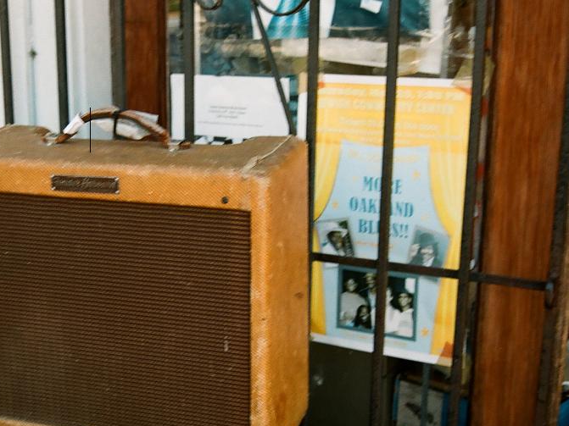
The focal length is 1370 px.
Q: Which is nearer in depth, the paper sign taped to glass at pixel column 409, row 217 or the tweed guitar amplifier?
A: the tweed guitar amplifier
Q: please estimate depth for the speaker grille
A: around 1.90 metres
Q: If I'm looking through this camera, how far away is the fender harvard logo plate?
A: around 1.85 metres
Q: Could you work out the distance between the amp side panel at pixel column 289, row 301 and the speaker grille at pixel column 107, row 315?
A: around 0.25 metres
Q: distance camera point column 136, row 273
A: around 1.87 metres
Q: Measure the tweed guitar amplifier at pixel column 128, row 298 to the paper sign taped to glass at pixel column 409, row 217, straight line.
A: around 0.55 metres
Q: What's the depth to the amp side panel?
A: around 1.91 metres
